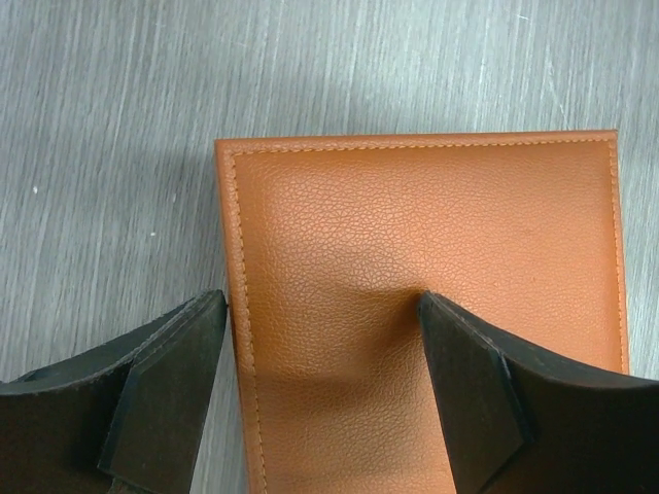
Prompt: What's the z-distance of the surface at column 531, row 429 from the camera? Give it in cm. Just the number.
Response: 7.0

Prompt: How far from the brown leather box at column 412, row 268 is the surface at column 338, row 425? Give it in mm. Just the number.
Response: 64

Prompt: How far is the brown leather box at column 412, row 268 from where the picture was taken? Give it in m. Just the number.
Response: 0.151

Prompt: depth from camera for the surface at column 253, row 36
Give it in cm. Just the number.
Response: 22.0

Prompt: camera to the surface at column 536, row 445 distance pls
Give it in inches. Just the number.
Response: 2.7

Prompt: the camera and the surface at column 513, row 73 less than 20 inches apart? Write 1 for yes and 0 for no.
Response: 1

